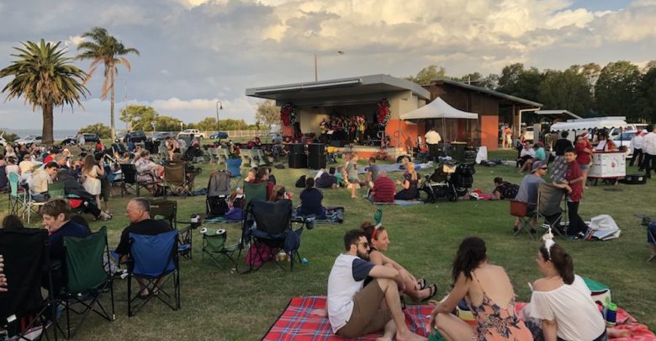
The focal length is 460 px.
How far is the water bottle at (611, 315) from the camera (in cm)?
370.1
